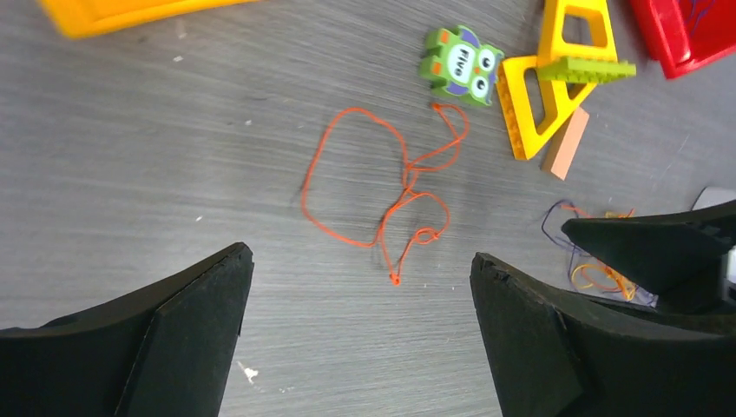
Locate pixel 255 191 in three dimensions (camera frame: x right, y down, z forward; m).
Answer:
(-0.080, -0.013, 0.267)

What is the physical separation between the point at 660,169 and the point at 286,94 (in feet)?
1.664

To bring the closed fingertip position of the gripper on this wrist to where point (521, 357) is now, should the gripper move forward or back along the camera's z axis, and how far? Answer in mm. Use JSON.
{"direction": "back", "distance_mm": 50}

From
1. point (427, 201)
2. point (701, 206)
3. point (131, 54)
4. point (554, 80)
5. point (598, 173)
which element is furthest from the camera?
point (701, 206)

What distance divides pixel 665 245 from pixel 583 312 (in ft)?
0.720

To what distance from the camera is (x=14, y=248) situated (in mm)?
212

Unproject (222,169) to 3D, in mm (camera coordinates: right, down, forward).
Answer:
(-99, -27, 255)

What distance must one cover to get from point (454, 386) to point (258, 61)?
35.9 centimetres

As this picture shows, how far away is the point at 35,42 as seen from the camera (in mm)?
201

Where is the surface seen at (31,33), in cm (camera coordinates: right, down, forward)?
(-18.1, -9.5, 20.0)

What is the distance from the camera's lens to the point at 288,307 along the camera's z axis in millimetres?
294

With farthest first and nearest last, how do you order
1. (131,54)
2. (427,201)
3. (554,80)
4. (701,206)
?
1. (701,206)
2. (554,80)
3. (427,201)
4. (131,54)

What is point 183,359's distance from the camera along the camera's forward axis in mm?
93

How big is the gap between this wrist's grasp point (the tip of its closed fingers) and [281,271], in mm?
153

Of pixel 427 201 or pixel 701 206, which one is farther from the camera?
pixel 701 206

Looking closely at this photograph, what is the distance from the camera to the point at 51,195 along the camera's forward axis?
215mm

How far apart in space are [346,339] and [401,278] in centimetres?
7.1

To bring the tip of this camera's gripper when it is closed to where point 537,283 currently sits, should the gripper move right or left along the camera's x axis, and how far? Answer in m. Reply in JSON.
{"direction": "right", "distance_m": 0.050}

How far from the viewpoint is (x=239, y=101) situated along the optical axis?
25.2 centimetres

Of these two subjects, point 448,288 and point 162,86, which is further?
point 448,288

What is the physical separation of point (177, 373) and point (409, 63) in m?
0.278

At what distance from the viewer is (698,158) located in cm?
53.8

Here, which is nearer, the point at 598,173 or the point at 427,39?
the point at 427,39

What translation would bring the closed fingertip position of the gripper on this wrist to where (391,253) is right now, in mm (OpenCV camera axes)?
(23, 20, 179)

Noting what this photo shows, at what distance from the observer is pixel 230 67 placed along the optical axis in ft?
0.807

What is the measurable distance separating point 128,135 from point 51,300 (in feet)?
0.360

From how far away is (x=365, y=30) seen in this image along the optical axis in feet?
0.929
